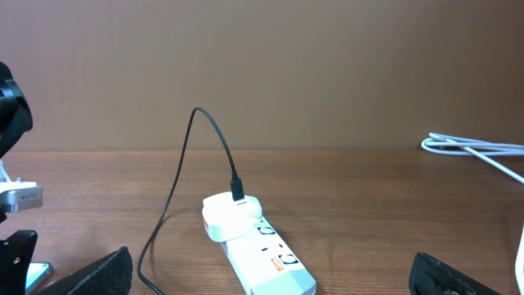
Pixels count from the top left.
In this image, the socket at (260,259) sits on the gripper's left.
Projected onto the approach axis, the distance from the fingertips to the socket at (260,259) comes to 0.167m.
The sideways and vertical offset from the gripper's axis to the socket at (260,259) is 0.013m left and 0.155m down.
